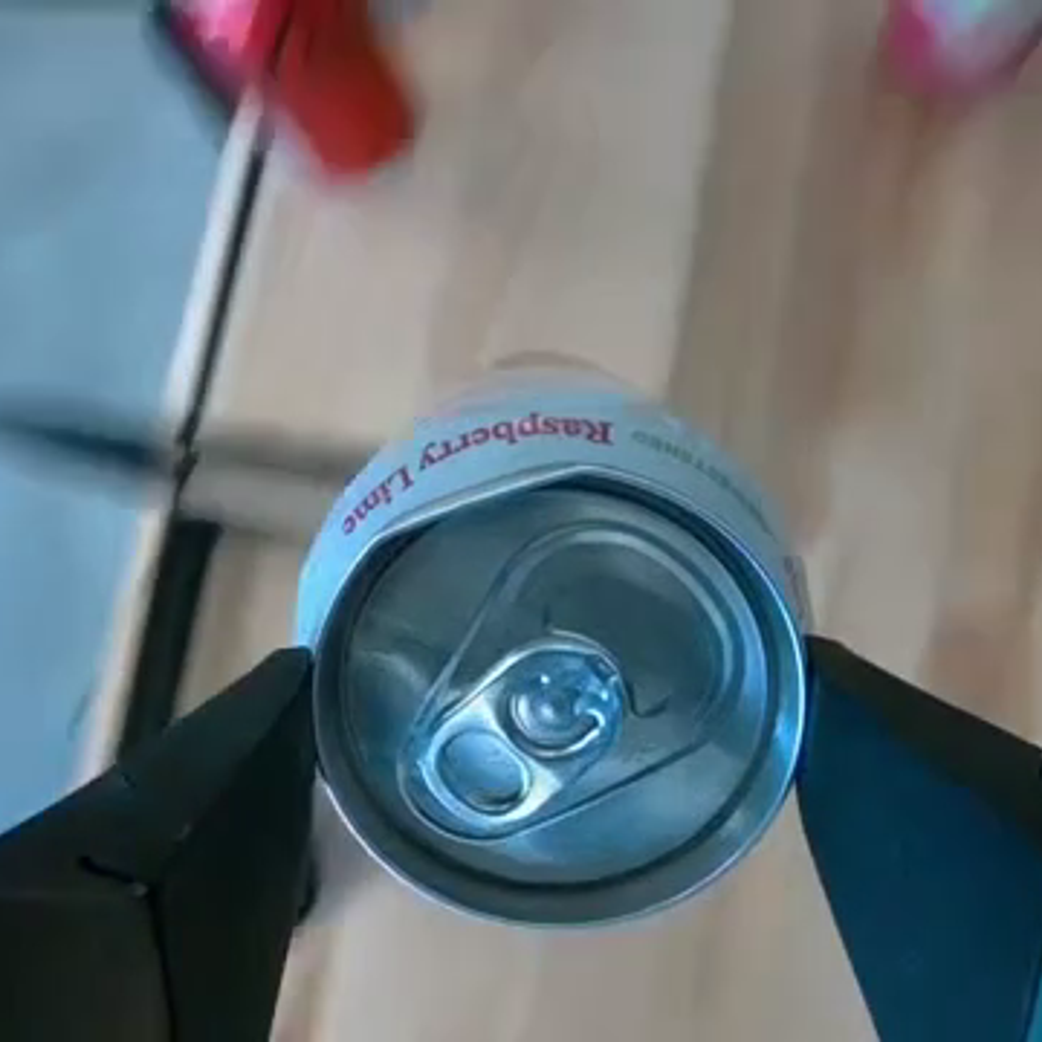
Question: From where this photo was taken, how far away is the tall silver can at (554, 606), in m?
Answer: about 0.102m

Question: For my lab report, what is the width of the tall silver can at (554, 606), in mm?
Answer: about 52mm

